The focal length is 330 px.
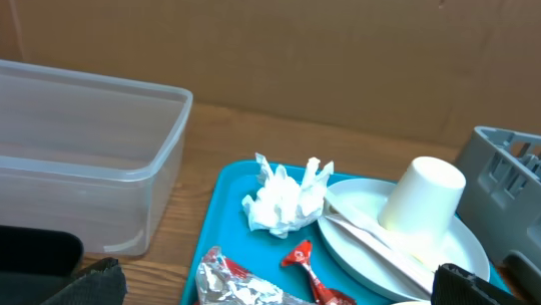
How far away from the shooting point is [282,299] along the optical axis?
25.4cm

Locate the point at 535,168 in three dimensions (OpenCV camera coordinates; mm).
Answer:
(397, 23, 471)

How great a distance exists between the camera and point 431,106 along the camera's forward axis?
1.985 feet

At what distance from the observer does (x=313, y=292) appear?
27.4 centimetres

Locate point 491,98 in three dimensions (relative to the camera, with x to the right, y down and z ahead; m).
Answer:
(0.412, -0.100, 0.594)

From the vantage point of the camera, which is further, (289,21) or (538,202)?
(289,21)

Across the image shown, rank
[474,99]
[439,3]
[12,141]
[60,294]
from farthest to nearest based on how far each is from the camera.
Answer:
1. [474,99]
2. [439,3]
3. [12,141]
4. [60,294]

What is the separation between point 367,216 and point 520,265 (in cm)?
16.4

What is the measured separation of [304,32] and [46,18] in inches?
16.92

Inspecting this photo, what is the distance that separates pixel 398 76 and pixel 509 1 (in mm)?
200

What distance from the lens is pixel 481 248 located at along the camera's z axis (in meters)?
0.344

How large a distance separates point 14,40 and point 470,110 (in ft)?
2.718

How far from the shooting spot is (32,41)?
57.2 centimetres

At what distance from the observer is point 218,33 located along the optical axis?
55.5 centimetres

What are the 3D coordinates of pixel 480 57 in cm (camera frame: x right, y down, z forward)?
(36.6, -16.5, 55.8)

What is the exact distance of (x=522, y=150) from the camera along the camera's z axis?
46.4 cm

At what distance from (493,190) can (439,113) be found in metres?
0.261

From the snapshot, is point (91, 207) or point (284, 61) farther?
point (284, 61)

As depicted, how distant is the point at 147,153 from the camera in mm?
422

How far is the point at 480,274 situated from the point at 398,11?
40.9 centimetres

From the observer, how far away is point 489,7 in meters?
0.519

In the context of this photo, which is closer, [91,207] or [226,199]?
[91,207]

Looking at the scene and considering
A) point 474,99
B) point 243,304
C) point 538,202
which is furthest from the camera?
point 474,99
